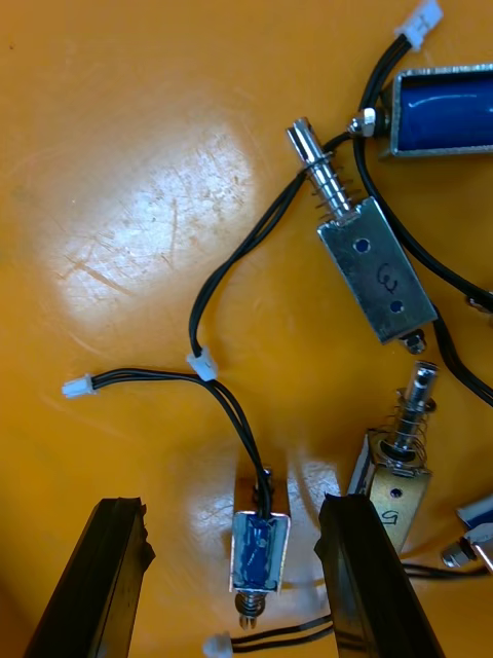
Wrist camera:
Prompt: The surface at column 343, row 340 — depth?
A: 11 centimeters
B: 6 centimeters
Response: A: 11 centimeters

Prompt: Which object, the surface at column 133, row 169 or the surface at column 128, row 491, has more distance to the camera?
A: the surface at column 133, row 169
B: the surface at column 128, row 491
Response: B: the surface at column 128, row 491

Prompt: is the camera less than 24 centimeters away from the surface at column 68, row 236
A: Yes
B: No
Response: A: Yes

Prompt: What's the straight distance from the surface at column 133, row 169 over to the surface at column 148, row 340?
A: 5 centimeters
B: 14 centimeters
C: 8 centimeters
Response: A: 5 centimeters

Prompt: For the log: distance between the surface at column 68, row 236 and the surface at column 343, row 340?
A: 8 centimeters
B: 12 centimeters
C: 18 centimeters
Response: A: 8 centimeters

Prompt: How far is the surface at column 405, row 350 located from the surface at column 50, row 284?
A: 5 centimeters
B: 10 centimeters
Response: B: 10 centimeters

Prompt: the depth at the surface at column 148, row 340?
A: 42 centimeters
B: 6 centimeters
C: 22 centimeters
D: 11 centimeters
Response: D: 11 centimeters

